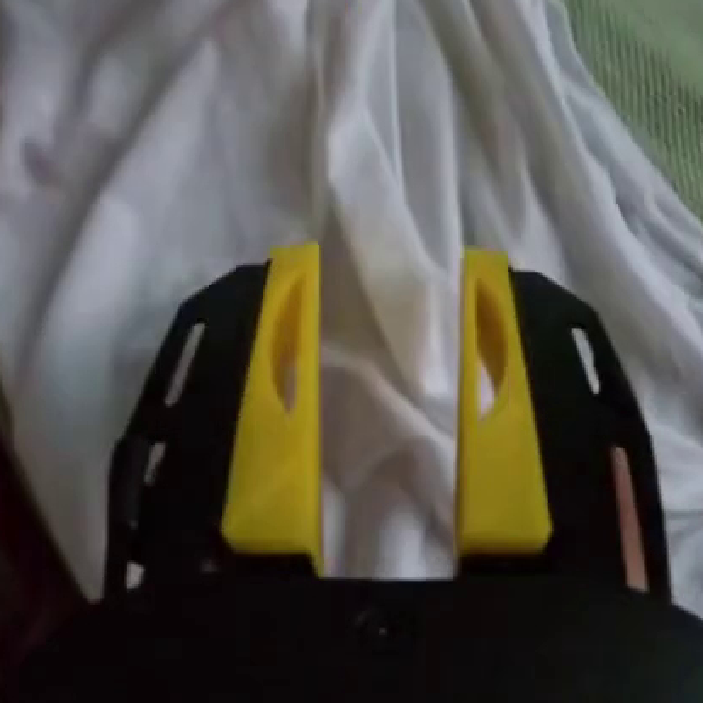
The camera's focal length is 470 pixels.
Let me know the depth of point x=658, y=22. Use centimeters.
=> Depth: 24.0 cm.
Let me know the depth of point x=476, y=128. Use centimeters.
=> Depth: 24.0 cm.
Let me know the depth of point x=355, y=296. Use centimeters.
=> Depth: 23.5 cm.
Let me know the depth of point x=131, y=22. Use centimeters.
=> Depth: 22.6 cm.
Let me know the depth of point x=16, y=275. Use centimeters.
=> Depth: 22.6 cm.
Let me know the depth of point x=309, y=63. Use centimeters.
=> Depth: 23.8 cm.
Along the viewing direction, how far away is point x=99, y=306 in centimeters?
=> It's 22.8 cm away.
